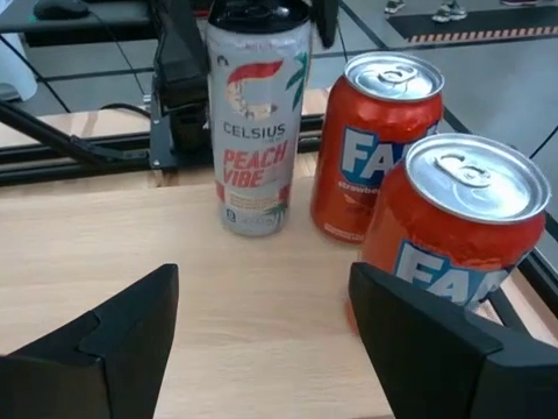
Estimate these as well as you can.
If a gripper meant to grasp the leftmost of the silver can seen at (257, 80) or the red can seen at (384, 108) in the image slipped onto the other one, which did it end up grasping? the red can
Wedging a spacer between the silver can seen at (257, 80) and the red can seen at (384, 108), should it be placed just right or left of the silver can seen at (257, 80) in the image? right
